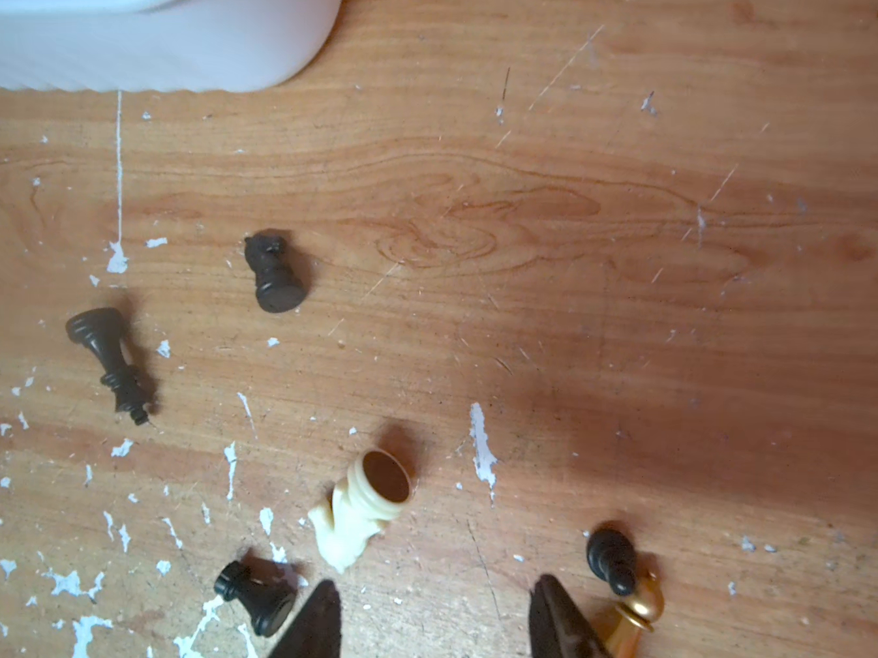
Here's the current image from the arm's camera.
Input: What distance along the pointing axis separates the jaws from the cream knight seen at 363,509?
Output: About 4.8 centimetres.
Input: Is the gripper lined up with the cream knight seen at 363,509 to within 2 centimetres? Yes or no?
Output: no
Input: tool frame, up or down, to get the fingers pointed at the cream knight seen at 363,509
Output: Down.
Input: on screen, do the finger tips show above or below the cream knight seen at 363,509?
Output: Below.
